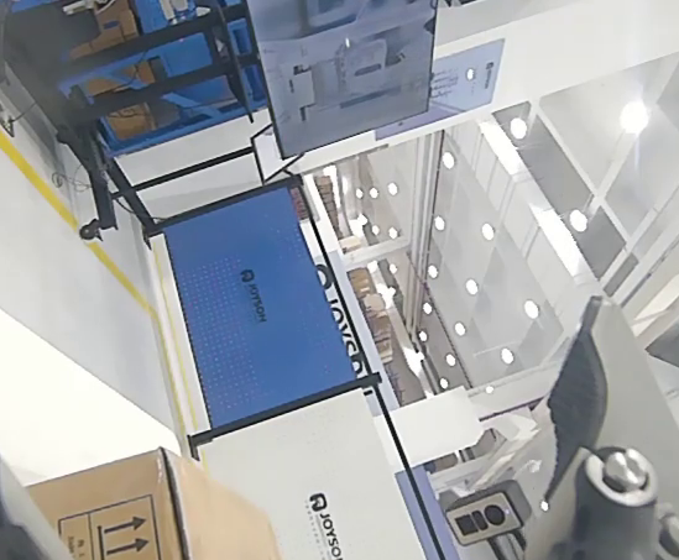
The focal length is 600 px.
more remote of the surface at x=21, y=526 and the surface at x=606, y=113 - The surface at x=606, y=113
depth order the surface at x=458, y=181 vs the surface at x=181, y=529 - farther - The surface at x=458, y=181
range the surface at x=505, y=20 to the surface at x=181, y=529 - 3.64 meters
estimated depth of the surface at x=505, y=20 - 3.39 meters
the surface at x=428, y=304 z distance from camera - 6.44 meters
